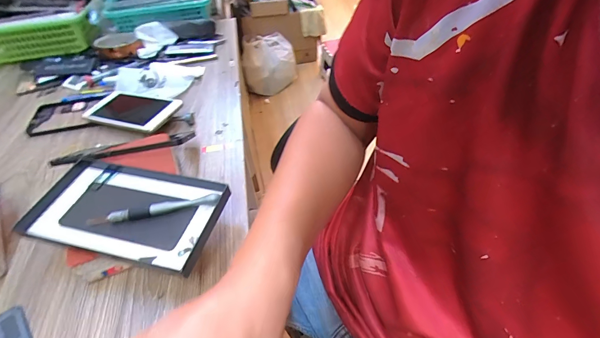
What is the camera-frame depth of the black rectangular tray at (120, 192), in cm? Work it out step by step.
Edges: (15, 231), (230, 191)
Real span parallel to the image plane ≈ 22.8 cm
Span in the image = √((230 − 15)² + (231 − 191)²) = 219 px
Focal length ≈ 330 px
Depth = focal length × real span ÷ span in the image = 330 × 22.8 ÷ 219 = 34.4 cm
